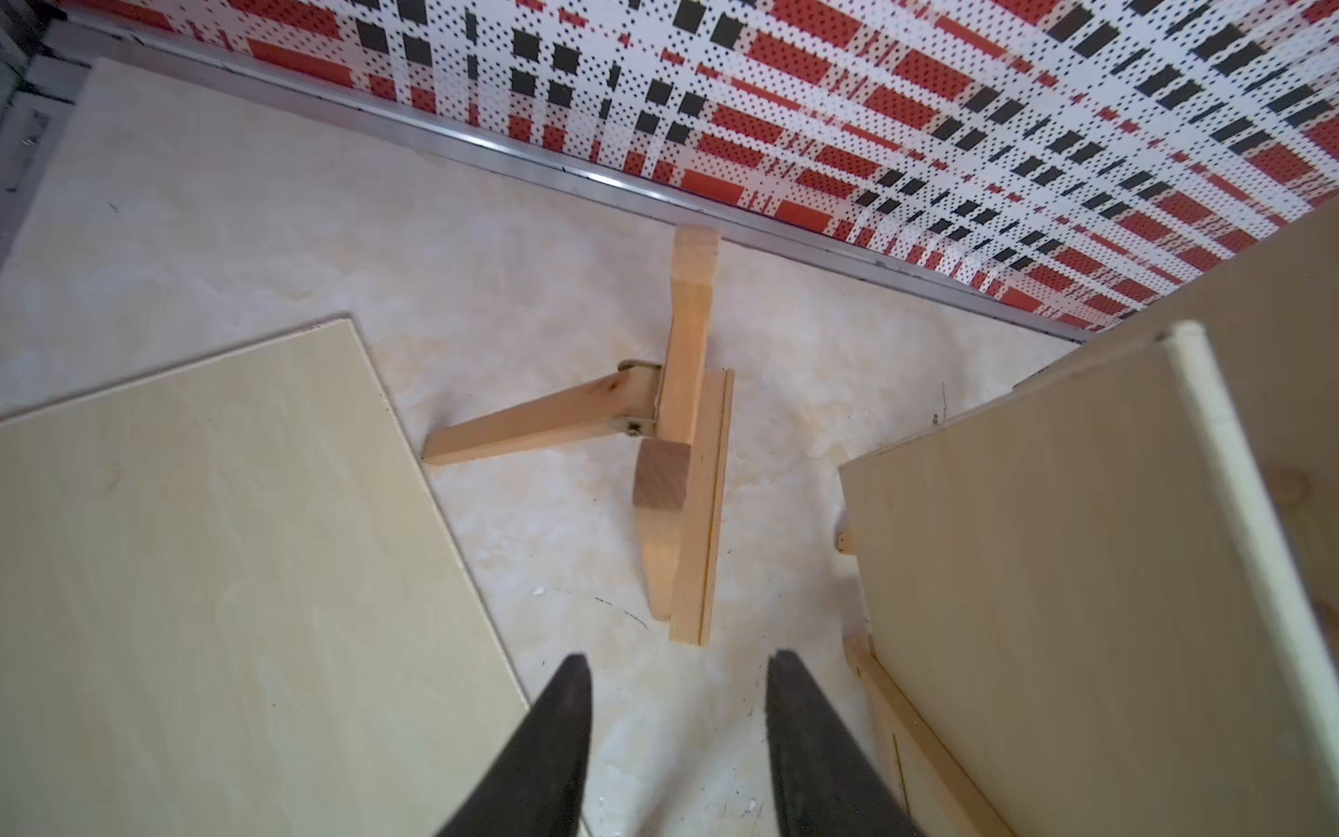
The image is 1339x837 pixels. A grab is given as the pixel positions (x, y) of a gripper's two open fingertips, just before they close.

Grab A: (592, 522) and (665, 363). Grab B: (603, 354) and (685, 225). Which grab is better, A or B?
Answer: B

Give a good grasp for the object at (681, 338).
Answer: [[568, 371], [693, 500]]

